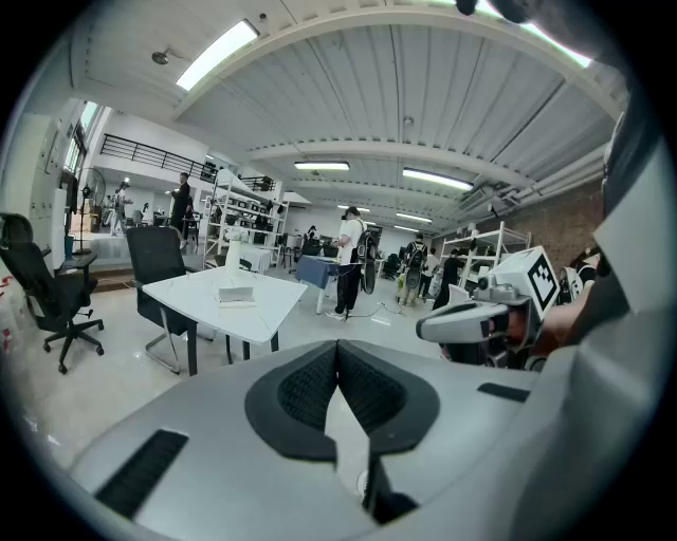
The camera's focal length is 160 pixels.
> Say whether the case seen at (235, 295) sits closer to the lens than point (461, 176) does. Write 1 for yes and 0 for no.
1
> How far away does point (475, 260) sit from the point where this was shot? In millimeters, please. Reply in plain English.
Along the camera's viewing axis, point (475, 260) is 2735 mm out.
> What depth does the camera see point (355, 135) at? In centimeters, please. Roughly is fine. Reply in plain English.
The camera is separated from point (355, 135) by 223 cm.
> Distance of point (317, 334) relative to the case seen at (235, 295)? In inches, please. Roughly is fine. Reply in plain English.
distance from the case seen at (235, 295) to point (317, 334) is roughly 54 in
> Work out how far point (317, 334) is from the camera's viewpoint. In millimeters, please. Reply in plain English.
From where the picture was taken, point (317, 334) is about 1846 mm away.
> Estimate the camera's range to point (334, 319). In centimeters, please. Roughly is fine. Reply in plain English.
The distance from the camera to point (334, 319) is 231 cm.
